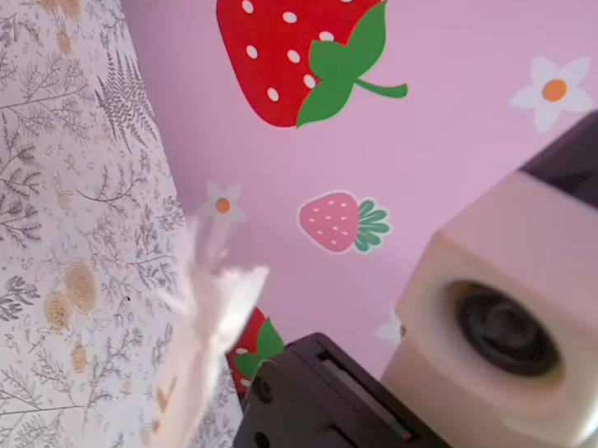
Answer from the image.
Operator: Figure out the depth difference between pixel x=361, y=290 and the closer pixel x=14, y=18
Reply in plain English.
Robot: by 288 millimetres
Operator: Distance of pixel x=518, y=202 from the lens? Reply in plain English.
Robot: The depth is 108 millimetres.
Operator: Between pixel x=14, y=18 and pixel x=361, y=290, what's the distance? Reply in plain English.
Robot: About 465 millimetres apart.
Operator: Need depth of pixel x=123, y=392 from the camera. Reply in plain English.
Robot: It's about 429 millimetres away.
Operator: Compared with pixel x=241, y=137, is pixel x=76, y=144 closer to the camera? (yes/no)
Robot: Yes
